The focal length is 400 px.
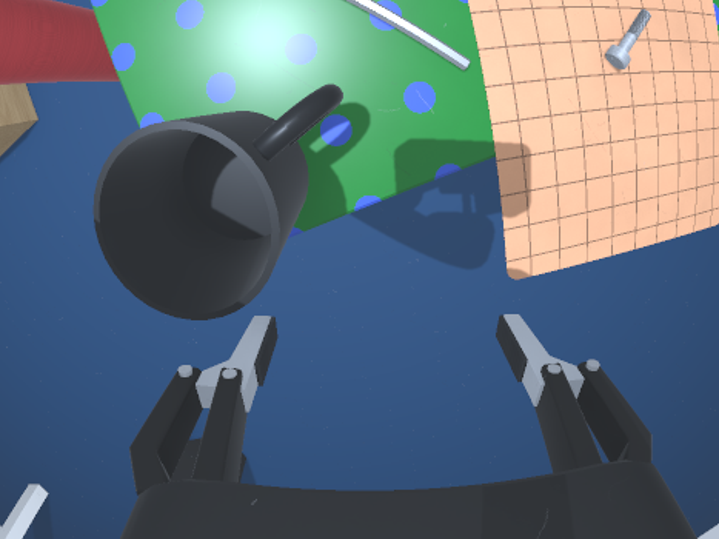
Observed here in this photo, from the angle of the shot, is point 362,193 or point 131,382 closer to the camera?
point 362,193

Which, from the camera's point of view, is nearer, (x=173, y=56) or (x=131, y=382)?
(x=173, y=56)

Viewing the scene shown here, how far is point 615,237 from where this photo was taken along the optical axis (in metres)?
0.233

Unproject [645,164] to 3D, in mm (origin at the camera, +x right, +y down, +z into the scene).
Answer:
(191, -67, 212)

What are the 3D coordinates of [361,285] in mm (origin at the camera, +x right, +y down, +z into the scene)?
(4, 42, 1042)

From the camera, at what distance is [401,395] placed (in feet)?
3.938

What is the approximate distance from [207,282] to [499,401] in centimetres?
125.7

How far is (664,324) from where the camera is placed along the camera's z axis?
3.711 feet

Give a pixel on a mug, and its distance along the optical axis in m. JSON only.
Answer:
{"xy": [205, 205], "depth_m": 0.219}

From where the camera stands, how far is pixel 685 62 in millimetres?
181

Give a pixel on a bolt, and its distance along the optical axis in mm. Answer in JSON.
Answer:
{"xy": [627, 40], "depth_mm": 171}

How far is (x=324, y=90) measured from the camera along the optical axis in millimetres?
138

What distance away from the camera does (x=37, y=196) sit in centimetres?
92.2

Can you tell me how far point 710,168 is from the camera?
0.211 metres

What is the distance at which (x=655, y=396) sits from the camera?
1281 millimetres

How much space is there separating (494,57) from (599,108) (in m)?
0.075

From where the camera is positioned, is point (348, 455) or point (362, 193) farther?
point (348, 455)

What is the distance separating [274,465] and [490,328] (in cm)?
92.2

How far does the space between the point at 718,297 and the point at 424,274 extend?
1218mm
